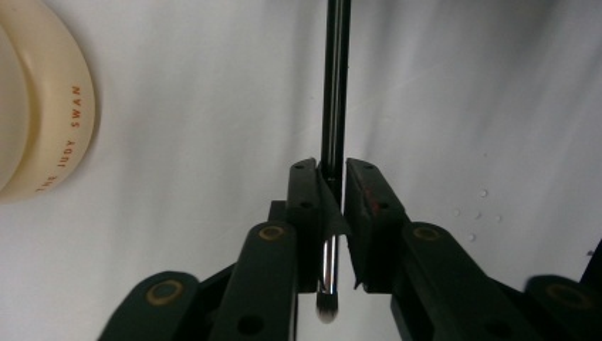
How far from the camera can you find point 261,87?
0.141 metres

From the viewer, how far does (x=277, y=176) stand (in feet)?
0.493

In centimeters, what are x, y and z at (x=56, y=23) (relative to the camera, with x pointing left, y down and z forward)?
(10.5, -6.3, 13.1)

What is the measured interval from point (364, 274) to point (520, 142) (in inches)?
4.20

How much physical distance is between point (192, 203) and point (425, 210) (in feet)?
0.379

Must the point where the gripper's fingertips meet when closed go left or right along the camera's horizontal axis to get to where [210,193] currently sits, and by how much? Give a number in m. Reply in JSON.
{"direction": "left", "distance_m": 0.055}

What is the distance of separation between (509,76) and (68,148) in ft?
0.631

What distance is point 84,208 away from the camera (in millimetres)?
164

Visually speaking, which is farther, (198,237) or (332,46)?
(198,237)

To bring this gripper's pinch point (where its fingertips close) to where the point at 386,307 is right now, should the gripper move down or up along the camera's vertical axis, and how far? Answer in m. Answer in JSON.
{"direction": "down", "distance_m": 0.064}

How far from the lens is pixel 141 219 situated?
163 millimetres

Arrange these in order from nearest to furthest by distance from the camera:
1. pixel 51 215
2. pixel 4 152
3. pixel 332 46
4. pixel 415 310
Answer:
pixel 415 310 → pixel 332 46 → pixel 4 152 → pixel 51 215

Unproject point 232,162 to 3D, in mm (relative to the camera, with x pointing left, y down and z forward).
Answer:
(34, -4, 151)

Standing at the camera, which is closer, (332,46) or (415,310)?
(415,310)

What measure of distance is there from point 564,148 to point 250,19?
14.9 centimetres

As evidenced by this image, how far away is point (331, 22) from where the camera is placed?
84mm

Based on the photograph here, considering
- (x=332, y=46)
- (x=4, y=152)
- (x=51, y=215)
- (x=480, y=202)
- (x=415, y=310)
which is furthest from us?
(x=51, y=215)

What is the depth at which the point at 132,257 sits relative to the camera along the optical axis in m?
0.169

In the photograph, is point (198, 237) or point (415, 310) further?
point (198, 237)

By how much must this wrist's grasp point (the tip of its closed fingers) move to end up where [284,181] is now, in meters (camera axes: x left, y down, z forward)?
(0.018, -0.002, 0.037)

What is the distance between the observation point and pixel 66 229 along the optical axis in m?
0.169

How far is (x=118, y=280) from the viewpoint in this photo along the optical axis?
17.3 centimetres

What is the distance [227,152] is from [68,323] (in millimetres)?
148

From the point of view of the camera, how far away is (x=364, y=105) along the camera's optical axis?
0.455 feet

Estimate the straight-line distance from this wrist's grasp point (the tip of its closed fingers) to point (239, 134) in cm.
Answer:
5.7

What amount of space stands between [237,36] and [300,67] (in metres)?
0.031

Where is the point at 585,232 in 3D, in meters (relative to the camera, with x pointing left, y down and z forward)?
(-0.130, 0.028, 0.140)
